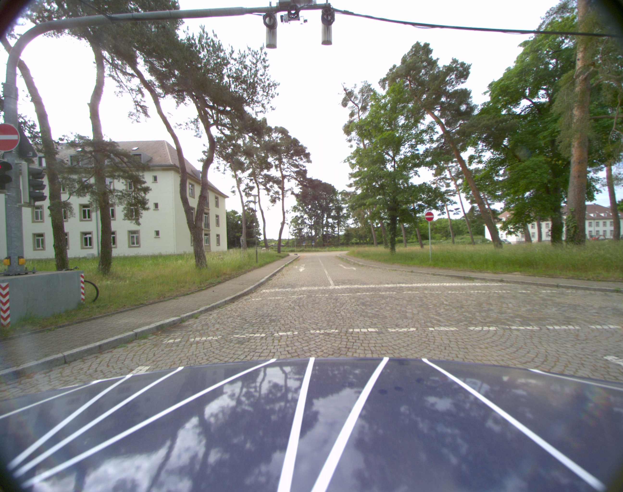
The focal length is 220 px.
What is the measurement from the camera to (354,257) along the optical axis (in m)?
26.1

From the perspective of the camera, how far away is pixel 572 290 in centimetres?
717

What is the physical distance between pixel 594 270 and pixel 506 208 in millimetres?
12825

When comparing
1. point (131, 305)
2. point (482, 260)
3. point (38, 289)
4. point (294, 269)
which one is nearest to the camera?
point (38, 289)

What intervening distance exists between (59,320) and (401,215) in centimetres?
1899

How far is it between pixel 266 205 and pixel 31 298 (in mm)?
34547

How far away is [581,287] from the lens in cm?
744

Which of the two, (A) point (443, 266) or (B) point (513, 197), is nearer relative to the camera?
(A) point (443, 266)

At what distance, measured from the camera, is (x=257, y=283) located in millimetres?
9797

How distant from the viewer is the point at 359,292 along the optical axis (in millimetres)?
7796

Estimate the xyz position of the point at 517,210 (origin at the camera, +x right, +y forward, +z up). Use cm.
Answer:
(1542, 1650, 285)

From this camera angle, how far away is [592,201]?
686 inches

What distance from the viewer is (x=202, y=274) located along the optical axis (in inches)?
399

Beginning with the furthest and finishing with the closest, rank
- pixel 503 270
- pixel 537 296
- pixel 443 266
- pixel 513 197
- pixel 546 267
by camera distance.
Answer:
pixel 513 197 → pixel 443 266 → pixel 503 270 → pixel 546 267 → pixel 537 296

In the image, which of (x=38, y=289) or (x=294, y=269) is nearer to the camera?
(x=38, y=289)

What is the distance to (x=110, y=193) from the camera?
25.5 feet

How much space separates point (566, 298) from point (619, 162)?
20.5 ft

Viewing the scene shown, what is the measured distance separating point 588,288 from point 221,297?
12389 millimetres

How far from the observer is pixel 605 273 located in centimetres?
790

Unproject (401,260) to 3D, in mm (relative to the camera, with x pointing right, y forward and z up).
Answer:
(6369, 15652, -827)

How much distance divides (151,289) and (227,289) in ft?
9.06

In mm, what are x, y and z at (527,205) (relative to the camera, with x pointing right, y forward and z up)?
(15955, 16275, 3225)

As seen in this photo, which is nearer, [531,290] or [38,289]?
[38,289]
